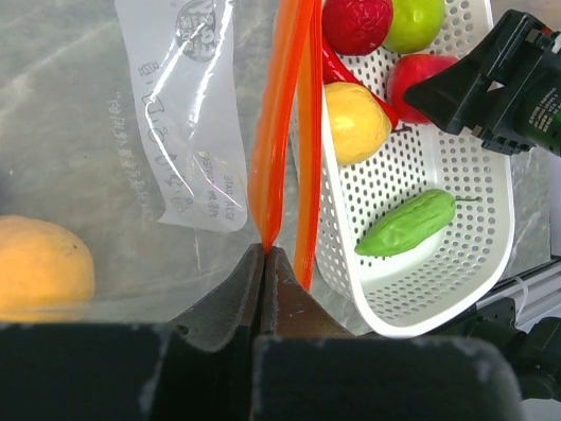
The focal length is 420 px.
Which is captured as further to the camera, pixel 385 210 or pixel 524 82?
pixel 385 210

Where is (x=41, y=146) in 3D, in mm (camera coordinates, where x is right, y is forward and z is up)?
(-167, 290, 45)

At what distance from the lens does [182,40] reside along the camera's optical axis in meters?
0.338

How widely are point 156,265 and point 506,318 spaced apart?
0.512 meters

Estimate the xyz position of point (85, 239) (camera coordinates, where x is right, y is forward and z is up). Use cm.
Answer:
(-14.4, 30.8, -2.1)

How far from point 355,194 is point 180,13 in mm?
237

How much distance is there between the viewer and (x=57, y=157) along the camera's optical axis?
0.296m

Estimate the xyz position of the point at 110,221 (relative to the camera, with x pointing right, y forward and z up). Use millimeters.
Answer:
(-129, 317, -8)

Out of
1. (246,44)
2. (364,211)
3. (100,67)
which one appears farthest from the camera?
(364,211)

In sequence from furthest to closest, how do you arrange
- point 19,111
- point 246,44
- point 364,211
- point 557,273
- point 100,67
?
point 557,273 → point 364,211 → point 246,44 → point 100,67 → point 19,111

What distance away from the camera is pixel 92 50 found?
30.4 cm

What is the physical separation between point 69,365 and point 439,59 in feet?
1.445

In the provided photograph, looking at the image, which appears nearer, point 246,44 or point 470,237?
point 246,44

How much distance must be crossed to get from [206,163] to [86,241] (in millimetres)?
112

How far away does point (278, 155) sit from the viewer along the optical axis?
14.2cm

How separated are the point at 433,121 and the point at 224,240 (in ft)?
0.699

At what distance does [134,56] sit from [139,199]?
4.36 inches

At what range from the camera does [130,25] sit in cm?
31.7

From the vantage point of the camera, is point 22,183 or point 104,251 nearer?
point 22,183

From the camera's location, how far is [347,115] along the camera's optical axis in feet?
1.112

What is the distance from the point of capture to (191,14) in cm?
34.1

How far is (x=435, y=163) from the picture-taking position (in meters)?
0.495

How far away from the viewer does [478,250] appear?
46.4cm
